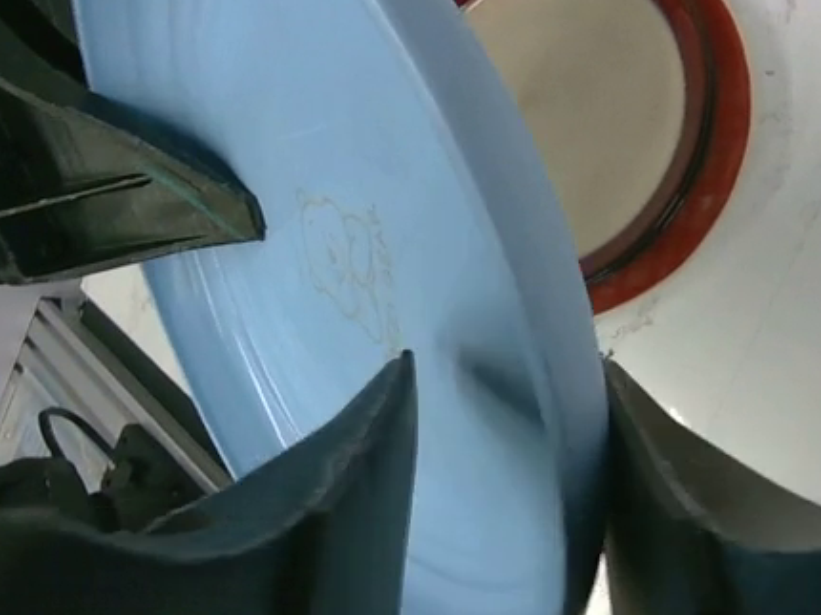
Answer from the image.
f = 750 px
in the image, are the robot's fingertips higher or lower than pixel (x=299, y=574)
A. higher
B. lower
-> A
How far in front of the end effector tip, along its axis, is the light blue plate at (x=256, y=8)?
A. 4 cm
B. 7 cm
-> B
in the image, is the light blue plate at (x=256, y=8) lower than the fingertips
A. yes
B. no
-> B
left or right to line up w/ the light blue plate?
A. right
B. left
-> B
